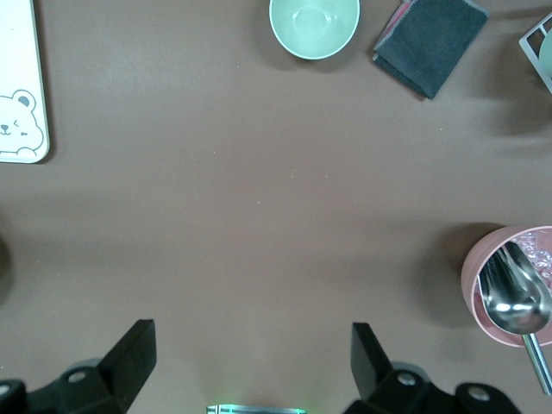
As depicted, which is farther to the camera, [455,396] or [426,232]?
[426,232]

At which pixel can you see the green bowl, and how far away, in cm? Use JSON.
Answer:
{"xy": [314, 27], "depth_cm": 48.1}

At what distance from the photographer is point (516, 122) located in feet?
1.713

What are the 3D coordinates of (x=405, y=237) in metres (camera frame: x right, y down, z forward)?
(0.216, 0.050, 0.565)

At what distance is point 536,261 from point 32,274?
0.855m

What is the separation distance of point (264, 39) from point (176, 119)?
0.592 feet

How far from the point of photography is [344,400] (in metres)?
0.640

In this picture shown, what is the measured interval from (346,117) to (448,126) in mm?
164

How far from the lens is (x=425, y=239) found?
566 millimetres

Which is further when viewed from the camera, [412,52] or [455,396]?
[412,52]

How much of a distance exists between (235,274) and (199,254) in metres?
0.071

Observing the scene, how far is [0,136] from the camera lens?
1.706 feet

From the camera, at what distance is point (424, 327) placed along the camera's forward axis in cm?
60.4

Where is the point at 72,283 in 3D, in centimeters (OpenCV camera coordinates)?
(-36.2, 13.2, 58.3)

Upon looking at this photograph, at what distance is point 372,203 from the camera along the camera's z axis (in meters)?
0.551

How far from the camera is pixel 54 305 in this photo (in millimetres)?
593

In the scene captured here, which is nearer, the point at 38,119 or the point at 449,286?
the point at 38,119

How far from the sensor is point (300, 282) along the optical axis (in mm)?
583
